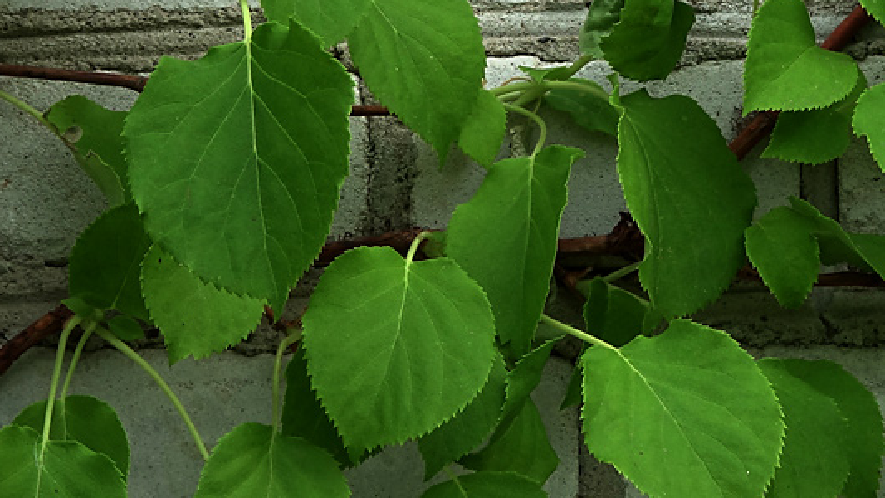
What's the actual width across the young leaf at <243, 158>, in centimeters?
7 centimeters wide.
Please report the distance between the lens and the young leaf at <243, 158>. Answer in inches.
It's about 17 inches away.
